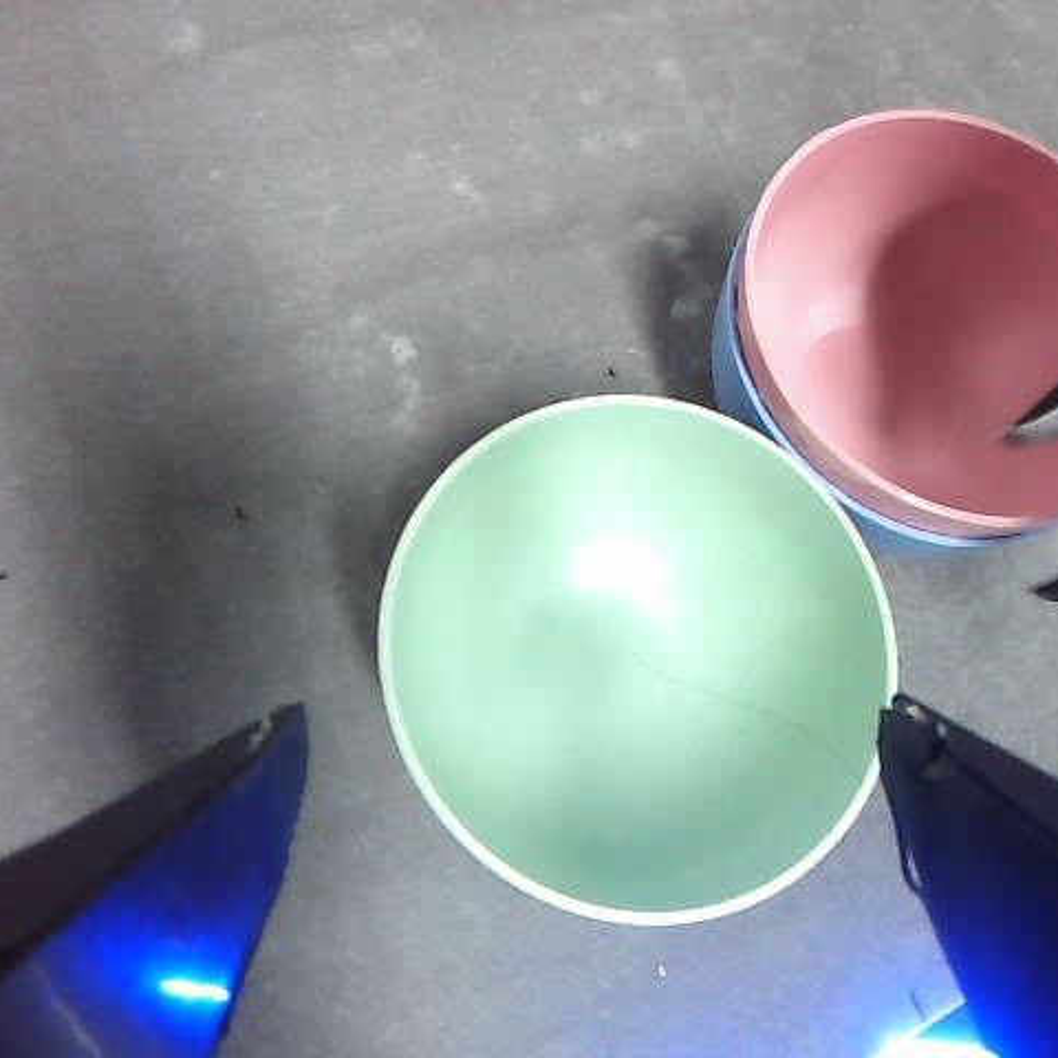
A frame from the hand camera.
The green bowl at (x=640, y=660): how wide?
Options: 42 mm | 147 mm | 79 mm | 274 mm
147 mm
How far do you reckon the blue bowl at (x=735, y=384) is from the green bowl at (x=640, y=660)?
Options: 51 mm | 101 mm
101 mm
